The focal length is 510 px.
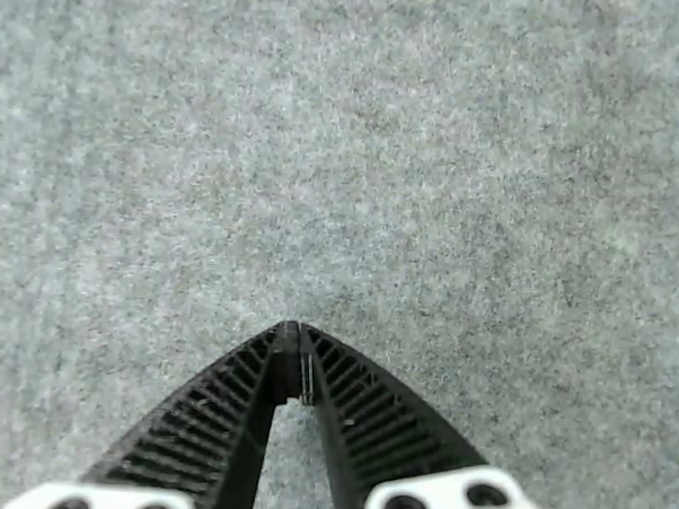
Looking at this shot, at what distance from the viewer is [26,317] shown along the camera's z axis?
139 millimetres

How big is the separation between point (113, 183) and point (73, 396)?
60mm

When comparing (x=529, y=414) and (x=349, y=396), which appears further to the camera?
(x=529, y=414)

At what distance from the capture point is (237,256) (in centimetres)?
14.2

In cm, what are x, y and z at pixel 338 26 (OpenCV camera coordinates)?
(0.0, -6.7, 15.2)

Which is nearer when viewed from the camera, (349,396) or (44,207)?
(349,396)

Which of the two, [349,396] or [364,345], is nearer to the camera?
[349,396]

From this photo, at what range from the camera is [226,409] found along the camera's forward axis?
3.69 inches

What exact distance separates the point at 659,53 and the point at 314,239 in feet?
0.37

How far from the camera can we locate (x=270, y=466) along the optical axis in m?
0.13

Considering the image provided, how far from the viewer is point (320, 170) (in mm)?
147

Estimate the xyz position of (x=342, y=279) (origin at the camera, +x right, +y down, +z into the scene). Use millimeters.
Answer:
(1, 7, 142)

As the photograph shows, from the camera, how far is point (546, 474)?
13.5 cm

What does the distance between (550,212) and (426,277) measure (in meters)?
0.04

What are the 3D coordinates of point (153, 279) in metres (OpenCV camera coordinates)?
(-0.052, 0.007, 0.141)

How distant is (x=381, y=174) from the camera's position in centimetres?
14.7

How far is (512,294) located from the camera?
0.14 meters

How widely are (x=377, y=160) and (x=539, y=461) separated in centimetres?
9.0

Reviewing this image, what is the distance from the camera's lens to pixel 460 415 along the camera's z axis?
0.450ft
